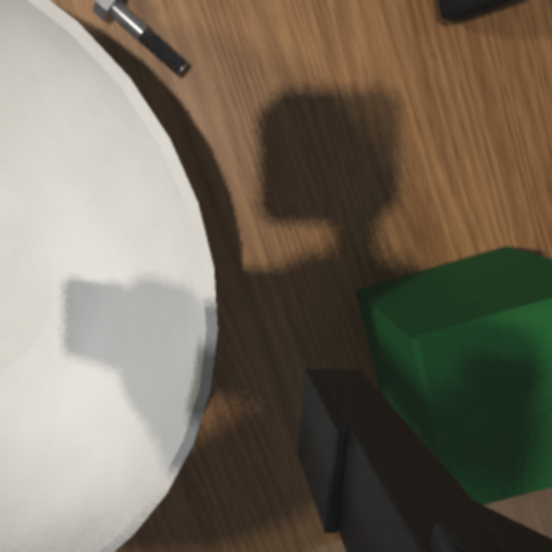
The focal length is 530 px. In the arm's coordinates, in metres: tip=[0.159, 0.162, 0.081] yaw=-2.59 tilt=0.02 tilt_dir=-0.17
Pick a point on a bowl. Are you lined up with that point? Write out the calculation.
Bowl: at (20, 265)
Spot straight below the gripper: (161, 320)
Offset right in the image ≈ -0.052 m
Offset up in the image ≈ 0.011 m
Image right, in the arm's axes = (cos(yaw), sin(yaw)) = (cos(-2.59), sin(-2.59)) = (-0.852, -0.524)
Image up, in the arm's axes = (-sin(yaw), cos(yaw)) = (0.524, -0.852)
Move = offset right * image right + offset up * image up = -0.052 * (-0.852, -0.524) + 0.011 * (0.524, -0.852) = (0.050, 0.018) m
New position = tip + move = (0.159, 0.162) + (0.050, 0.018) = (0.209, 0.180) m
Distance to move = sqrt(0.050^2 + 0.018^2) = 0.053 m
Lined up (within 0.02 m)? 0.053 >= 0.02, so no
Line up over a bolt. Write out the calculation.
Bolt: at (140, 32)
Spot straight below the gripper: (161, 320)
Offset right in the image ≈ -0.010 m
Offset up in the image ≈ 0.089 m
Image right, in the arm's axes = (cos(yaw), sin(yaw)) = (cos(-2.59), sin(-2.59)) = (-0.852, -0.524)
Image up, in the arm's axes = (-sin(yaw), cos(yaw)) = (0.524, -0.852)
Move = offset right * image right + offset up * image up = -0.010 * (-0.852, -0.524) + 0.089 * (0.524, -0.852) = (0.055, -0.071) m
New position = tip + move = (0.159, 0.162) + (0.055, -0.071) = (0.214, 0.091) m
Distance to move = sqrt(0.055^2 + (-0.071)^2) = 0.090 m
Lined up already (within 0.02 m)? 0.090 >= 0.02, so no
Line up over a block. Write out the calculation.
Block: at (482, 367)
Spot straight below the gripper: (161, 320)
Offset right in the image ≈ 0.088 m
Offset up in the image ≈ -0.002 m
Image right, in the arm's axes = (cos(yaw), sin(yaw)) = (cos(-2.59), sin(-2.59)) = (-0.852, -0.524)
Image up, in the arm's axes = (-sin(yaw), cos(yaw)) = (0.524, -0.852)
Move = offset right * image right + offset up * image up = 0.088 * (-0.852, -0.524) + (-0.002) * (0.524, -0.852) = (-0.076, -0.044) m
New position = tip + move = (0.159, 0.162) + (-0.076, -0.044) = (0.083, 0.118) m
Distance to move = sqrt((-0.076)^2 + (-0.044)^2) = 0.088 m
Lined up already (within 0.02 m)? 0.088 >= 0.02, so no
